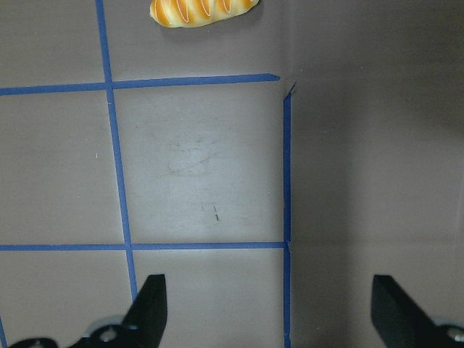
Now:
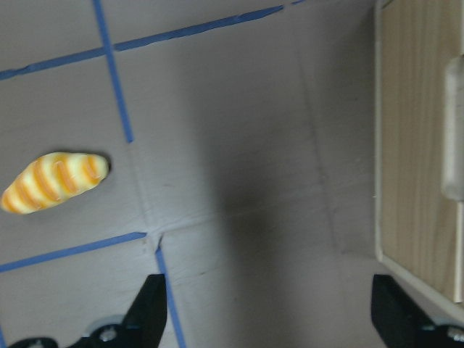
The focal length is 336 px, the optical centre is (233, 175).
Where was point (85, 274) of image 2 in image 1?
[210, 107]
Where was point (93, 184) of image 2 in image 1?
[245, 8]
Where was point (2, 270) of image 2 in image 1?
[131, 87]
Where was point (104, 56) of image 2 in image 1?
out of view
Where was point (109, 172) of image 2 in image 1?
[260, 0]
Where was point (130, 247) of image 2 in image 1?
[259, 88]
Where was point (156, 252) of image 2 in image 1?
[285, 100]
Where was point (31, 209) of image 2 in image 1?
[179, 21]
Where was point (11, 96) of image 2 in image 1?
out of view
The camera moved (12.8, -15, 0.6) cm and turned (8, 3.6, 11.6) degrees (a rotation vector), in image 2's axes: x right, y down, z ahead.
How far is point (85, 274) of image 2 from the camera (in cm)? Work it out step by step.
Same point in image 1: (210, 107)
Lens distortion: small
Without the rotation = (210, 107) rotated by (-8, -3.6, -11.6) degrees = (181, 162)
Disparity in y = 162 − 274 = -112 px
Pixels from centre = 162 − 175 = -13 px
Depth = (focal length × move down − pixels from centre × move ahead) / disparity = (336 × (-15) − (-13) × 0.6) / (-112) = (-5040 − (-7.8)) / (-112) = -5032.2 / (-112) = 44.9 cm
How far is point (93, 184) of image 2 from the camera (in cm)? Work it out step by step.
Same point in image 1: (245, 8)
Lens distortion: small
Without the rotation = (245, 8) rotated by (-8, -3.6, -11.6) degrees = (196, 65)
Disparity in y = 65 − 184 = -119 px
Pixels from centre = 65 − 175 = -110 px
Depth = (focal length × move down − pixels from centre × move ahead) / disparity = (336 × (-15) − (-110) × 0.6) / (-119) = (-5040 − (-66)) / (-119) = -4974 / (-119) = 41.8 cm
